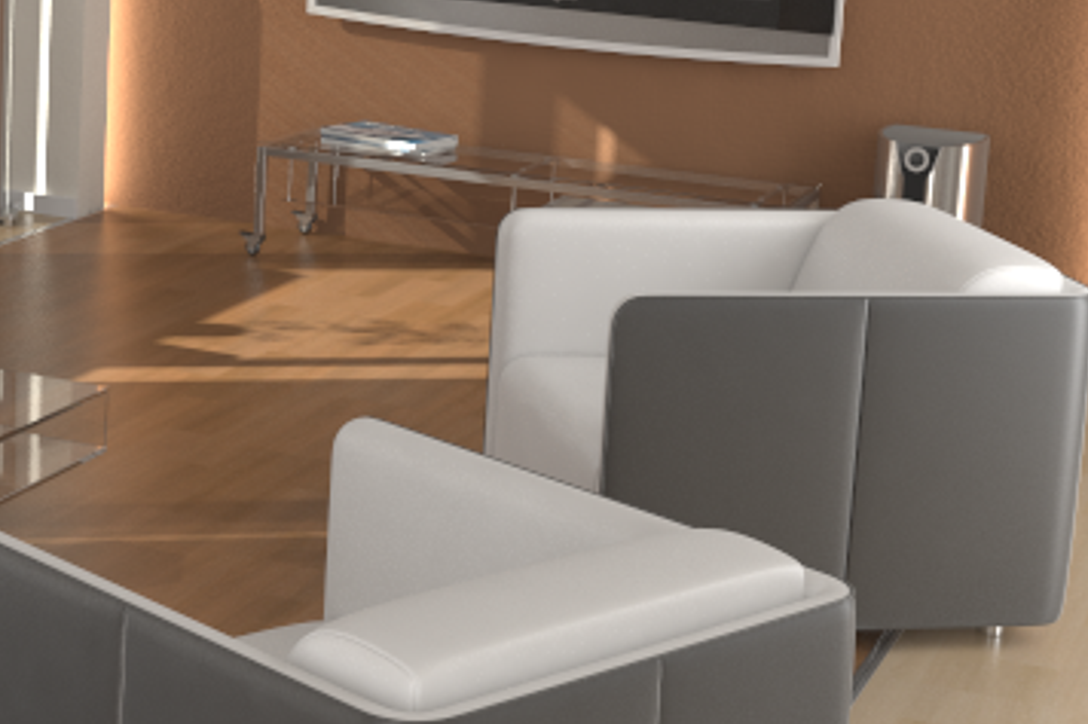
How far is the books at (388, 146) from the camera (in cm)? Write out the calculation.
Edges: (319, 140), (456, 148)
Actual size: about 39.5 cm
Size in pixels = sqrt((456 - 319)^2 + (148 - 140)^2) = 137 px
Focal length: about 2710 px
Distance = focal length * actual size / size in pixels = 2710 * 39.5 / 137 = 781.4 cm
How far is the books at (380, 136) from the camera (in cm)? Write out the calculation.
Edges: (319, 129), (457, 148)
Actual size: about 40.1 cm
Size in pixels = sqrt((457 - 319)^2 + (148 - 129)^2) = 139 px
Distance = focal length * actual size / size in pixels = 2710 * 40.1 / 139 = 781.8 cm
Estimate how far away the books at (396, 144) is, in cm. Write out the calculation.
Edges: (319, 137), (458, 147)
Actual size: about 40.3 cm
Size in pixels = sqrt((458 - 319)^2 + (147 - 137)^2) = 139 px
Distance = focal length * actual size / size in pixels = 2710 * 40.3 / 139 = 785.7 cm
